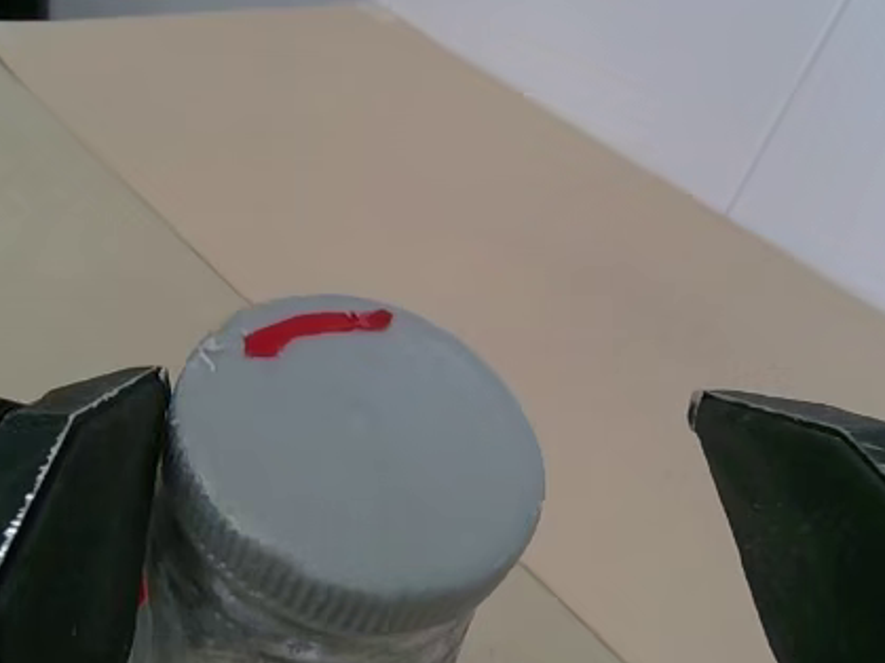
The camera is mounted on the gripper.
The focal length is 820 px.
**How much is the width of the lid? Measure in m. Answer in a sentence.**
For the lid, the width is 0.042 metres.

